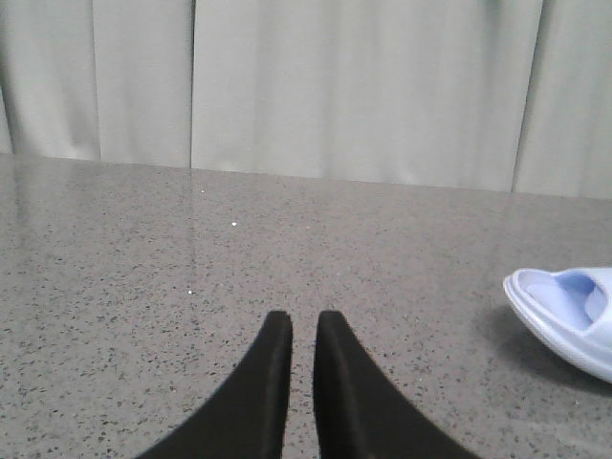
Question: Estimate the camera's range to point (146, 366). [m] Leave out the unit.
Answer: 0.257

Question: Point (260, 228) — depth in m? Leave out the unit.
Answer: 0.459

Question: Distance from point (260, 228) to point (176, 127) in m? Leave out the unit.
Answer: 0.247

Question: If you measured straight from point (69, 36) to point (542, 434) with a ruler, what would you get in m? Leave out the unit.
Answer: 0.637

